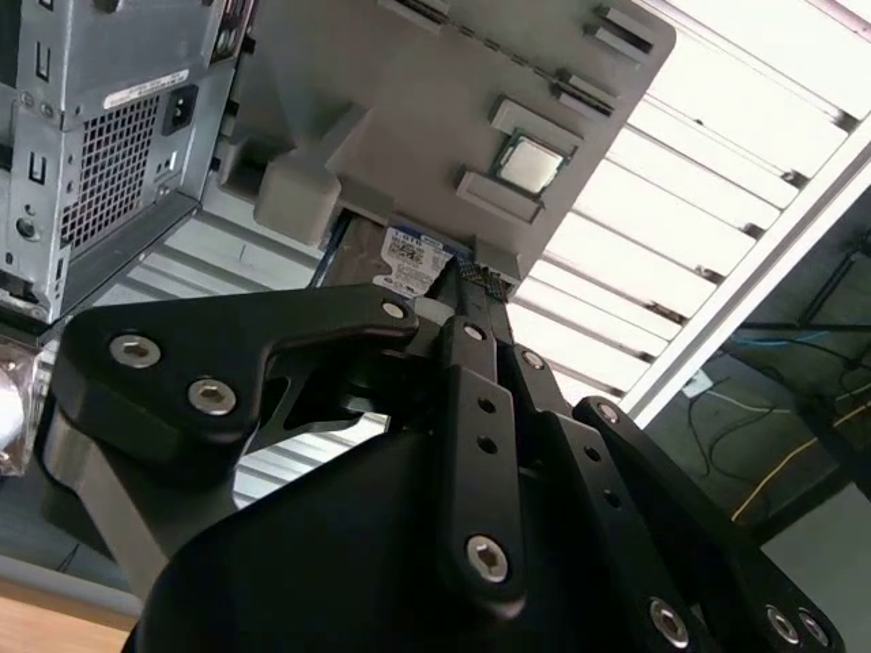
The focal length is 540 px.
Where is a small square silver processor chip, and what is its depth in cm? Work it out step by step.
Pixel: (527, 166)
Opposite edges: (505, 153), (552, 177)
Apparent size = sqrt((552 - 505)^2 + (177 - 153)^2) = 53 px
Actual size ≈ 3.3 cm
Distance from the camera = focal length * actual size / apparent size = 540 * 3.3 / 53 = 33.6 cm
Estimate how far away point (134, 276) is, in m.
0.408
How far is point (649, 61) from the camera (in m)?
0.306
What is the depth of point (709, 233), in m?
0.370
